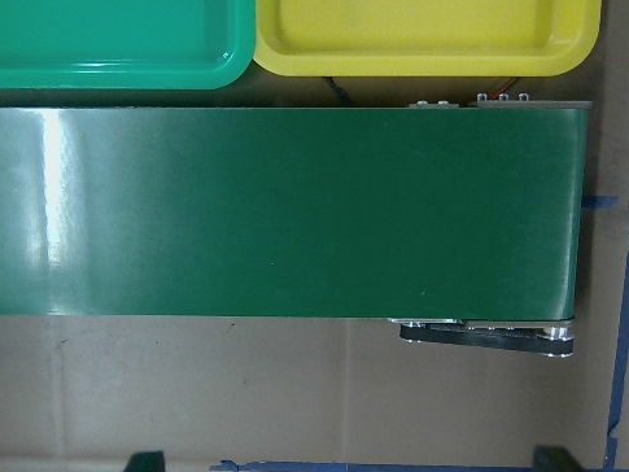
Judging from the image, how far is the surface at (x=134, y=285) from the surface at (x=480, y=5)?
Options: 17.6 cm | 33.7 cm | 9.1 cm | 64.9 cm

33.7 cm

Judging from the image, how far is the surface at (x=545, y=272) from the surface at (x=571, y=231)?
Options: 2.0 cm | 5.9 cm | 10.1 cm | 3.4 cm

3.4 cm

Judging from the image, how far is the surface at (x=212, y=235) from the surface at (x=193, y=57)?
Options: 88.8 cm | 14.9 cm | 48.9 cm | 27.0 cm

14.9 cm

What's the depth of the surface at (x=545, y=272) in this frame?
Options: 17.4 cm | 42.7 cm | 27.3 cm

42.7 cm

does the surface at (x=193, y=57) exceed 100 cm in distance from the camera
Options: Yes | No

No

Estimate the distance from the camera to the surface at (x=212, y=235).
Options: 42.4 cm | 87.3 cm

42.4 cm

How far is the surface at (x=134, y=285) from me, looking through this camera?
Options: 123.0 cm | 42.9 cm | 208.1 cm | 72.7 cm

42.9 cm

